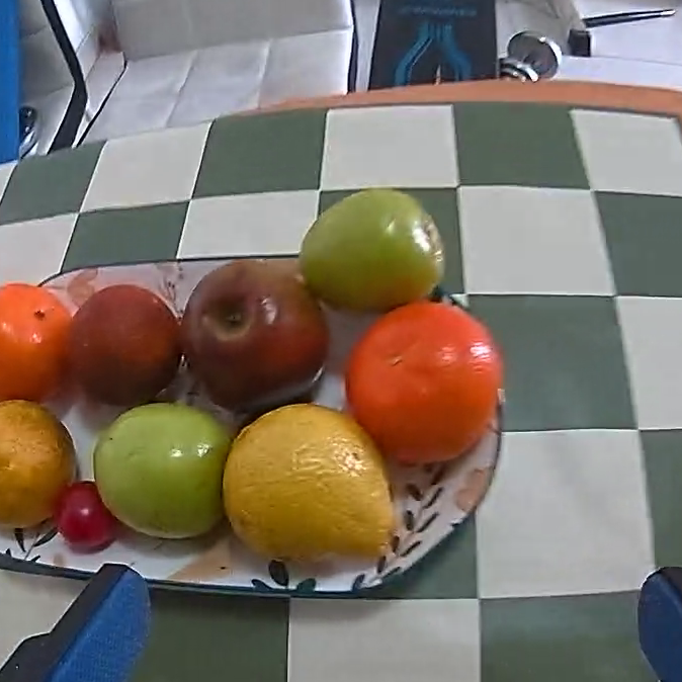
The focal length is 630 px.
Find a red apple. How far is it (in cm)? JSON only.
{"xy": [252, 323], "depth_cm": 23.9}
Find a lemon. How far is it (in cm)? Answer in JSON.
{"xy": [303, 483], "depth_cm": 21.2}
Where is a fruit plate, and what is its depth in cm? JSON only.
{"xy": [443, 496], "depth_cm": 25.0}
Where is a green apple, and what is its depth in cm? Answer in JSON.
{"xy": [162, 455], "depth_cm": 22.5}
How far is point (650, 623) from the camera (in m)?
0.105
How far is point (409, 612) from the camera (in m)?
0.250
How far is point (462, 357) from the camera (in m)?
0.230
